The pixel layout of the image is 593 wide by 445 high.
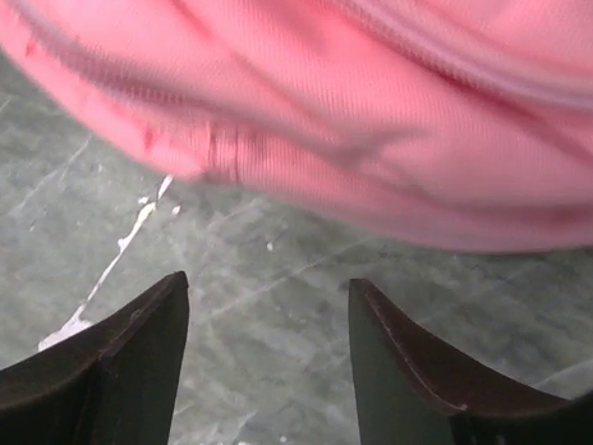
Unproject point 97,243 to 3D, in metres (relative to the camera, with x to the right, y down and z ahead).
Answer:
(-0.075, 0.008, 0.207)

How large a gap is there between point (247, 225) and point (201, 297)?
3.3 cm

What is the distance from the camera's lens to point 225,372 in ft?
0.69

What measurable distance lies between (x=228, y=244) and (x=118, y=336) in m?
0.10

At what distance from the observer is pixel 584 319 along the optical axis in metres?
0.19

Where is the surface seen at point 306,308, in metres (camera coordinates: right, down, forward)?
(0.003, 0.031, 0.200)

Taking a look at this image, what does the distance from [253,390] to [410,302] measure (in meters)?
0.07

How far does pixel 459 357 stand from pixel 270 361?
0.12 meters

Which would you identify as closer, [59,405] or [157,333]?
[59,405]

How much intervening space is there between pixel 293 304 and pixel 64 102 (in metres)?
0.10

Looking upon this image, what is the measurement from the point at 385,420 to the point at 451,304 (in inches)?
4.33

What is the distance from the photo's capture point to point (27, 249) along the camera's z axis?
0.694ft

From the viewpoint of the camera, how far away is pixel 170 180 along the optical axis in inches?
7.79

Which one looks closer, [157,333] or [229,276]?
[157,333]

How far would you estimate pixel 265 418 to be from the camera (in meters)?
0.21

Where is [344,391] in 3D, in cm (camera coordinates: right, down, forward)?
(1.7, 6.2, 20.4)

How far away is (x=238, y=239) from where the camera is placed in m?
0.20

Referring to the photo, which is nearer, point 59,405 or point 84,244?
point 59,405

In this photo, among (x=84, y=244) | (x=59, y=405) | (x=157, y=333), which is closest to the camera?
(x=59, y=405)

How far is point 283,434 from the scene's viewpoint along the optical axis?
211mm

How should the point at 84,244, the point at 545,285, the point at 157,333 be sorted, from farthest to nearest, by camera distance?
the point at 84,244, the point at 545,285, the point at 157,333

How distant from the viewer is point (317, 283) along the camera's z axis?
0.20 m

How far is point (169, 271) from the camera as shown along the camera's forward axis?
0.20 m
